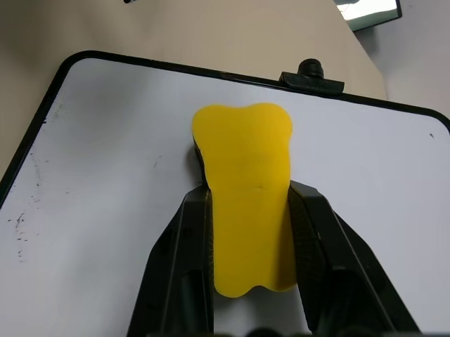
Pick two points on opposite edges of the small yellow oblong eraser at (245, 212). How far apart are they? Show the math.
Actual size ≈ 6.2 cm
Opposite edges: (241, 107), (248, 290)
Size in the image = sqrt((248 - 241)^2 + (290 - 107)^2) = 183 px
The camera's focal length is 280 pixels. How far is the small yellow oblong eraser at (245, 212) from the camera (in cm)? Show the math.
Depth = focal length * actual size / size in the image = 280 * 6.2 / 183 = 9.5 cm
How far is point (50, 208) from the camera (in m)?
0.101
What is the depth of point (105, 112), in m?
0.118
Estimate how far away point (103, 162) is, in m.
0.110
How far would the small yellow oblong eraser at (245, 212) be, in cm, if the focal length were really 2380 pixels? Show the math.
Depth = focal length * actual size / size in the image = 2380 * 6.2 / 183 = 80.6 cm
